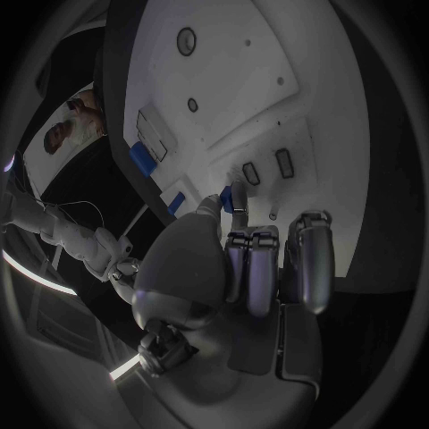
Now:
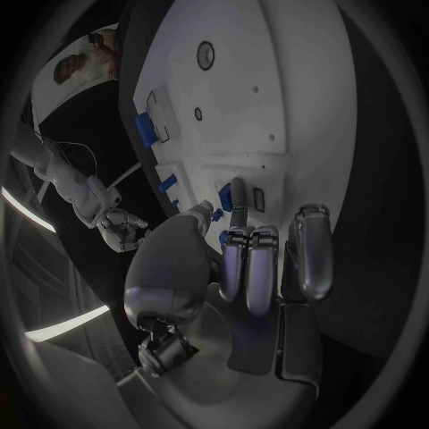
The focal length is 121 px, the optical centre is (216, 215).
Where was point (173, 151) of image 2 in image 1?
[175, 167]
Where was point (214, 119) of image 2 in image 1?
[211, 98]
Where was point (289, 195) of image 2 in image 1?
[315, 142]
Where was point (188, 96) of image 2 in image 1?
[177, 93]
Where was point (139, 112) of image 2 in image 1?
[131, 144]
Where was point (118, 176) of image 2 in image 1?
[128, 225]
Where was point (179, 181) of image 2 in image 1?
[187, 197]
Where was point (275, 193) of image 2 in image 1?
[302, 144]
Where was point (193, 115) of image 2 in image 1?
[187, 110]
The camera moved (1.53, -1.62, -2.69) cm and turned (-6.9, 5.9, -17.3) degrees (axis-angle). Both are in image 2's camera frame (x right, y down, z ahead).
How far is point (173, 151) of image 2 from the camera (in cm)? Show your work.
Match in image 1: (175, 167)
Lens distortion: too large to triangulate
Depth: about 21.5 cm
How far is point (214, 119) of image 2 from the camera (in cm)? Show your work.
Match in image 1: (211, 98)
Lens distortion: too large to triangulate
Depth: about 10.6 cm
